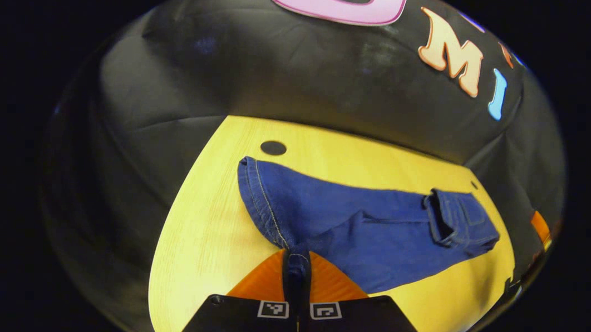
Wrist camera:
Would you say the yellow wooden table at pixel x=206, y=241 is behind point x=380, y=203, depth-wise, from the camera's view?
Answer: No.
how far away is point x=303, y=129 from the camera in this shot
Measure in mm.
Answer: Close to 463 mm.
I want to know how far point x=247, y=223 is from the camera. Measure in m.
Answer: It's 0.221 m away.
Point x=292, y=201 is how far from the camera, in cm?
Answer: Approximately 23.9 cm.
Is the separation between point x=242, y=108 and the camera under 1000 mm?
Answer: Yes.
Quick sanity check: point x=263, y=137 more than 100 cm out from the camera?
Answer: No.
